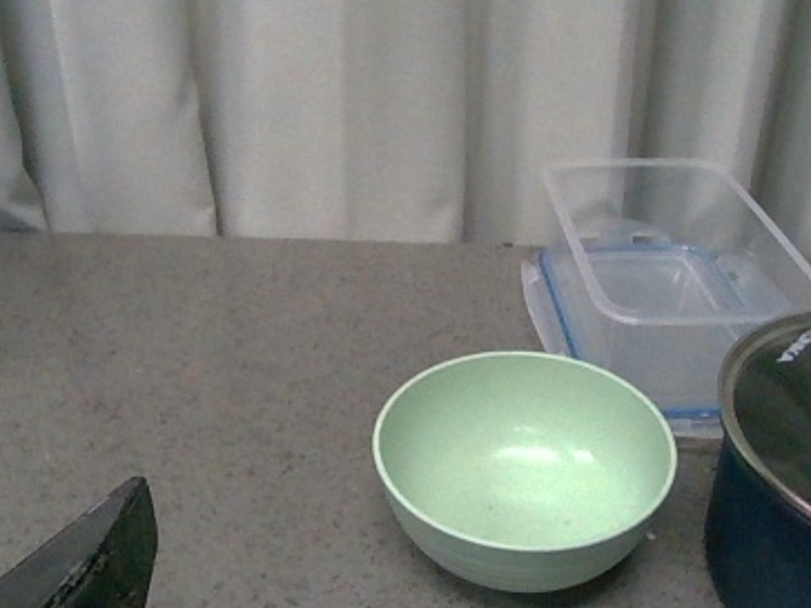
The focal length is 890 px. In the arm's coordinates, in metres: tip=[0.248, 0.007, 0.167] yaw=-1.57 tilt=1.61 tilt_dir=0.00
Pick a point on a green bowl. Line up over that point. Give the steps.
Green bowl: pixel (526, 466)
Going straight down, the gripper lands: below the image
Error right in the image ≈ 0.036 m
Error up in the image ≈ 0.281 m
Image right, in the arm's axes = (cos(yaw), sin(yaw)) = (cos(-1.57), sin(-1.57)) = (0.001, -1.000)
Image up, in the arm's axes = (-sin(yaw), cos(yaw)) = (1.000, 0.001)
Move = error right × image right + error up × image up = 0.036 × (0.001, -1.000) + 0.281 × (1.000, 0.001) = (0.281, -0.036) m
Goal = tip + move = (0.248, 0.007) + (0.281, -0.036) = (0.529, -0.029) m
Distance to move = √(0.281² + (-0.036)²) = 0.283 m
Lined up before the move (within 0.02 m)? 0.283 ≥ 0.02, so no
